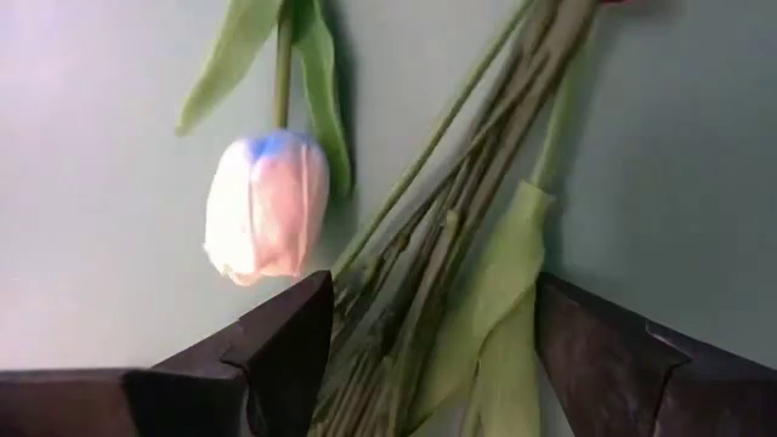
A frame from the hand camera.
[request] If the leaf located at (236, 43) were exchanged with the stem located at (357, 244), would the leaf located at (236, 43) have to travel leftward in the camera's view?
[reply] no
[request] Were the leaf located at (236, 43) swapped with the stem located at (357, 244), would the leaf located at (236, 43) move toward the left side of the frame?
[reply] no
